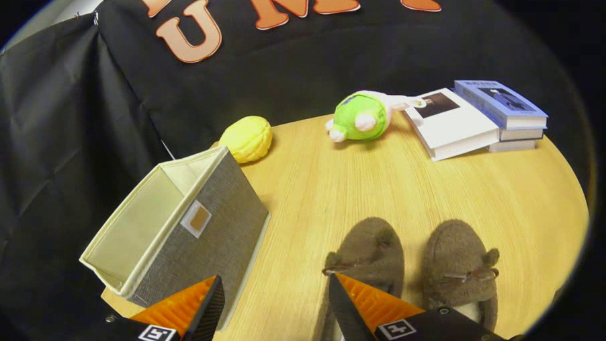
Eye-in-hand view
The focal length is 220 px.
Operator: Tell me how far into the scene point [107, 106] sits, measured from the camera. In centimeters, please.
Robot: 65 cm.
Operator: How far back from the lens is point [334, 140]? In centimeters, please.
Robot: Point [334, 140] sits about 48 cm away.
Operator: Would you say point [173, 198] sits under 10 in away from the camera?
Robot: no
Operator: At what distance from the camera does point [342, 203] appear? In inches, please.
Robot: 14 in, roughly.
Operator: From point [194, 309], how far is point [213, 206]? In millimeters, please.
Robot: roughly 188 mm
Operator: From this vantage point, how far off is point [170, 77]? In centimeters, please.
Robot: 75 cm from the camera.
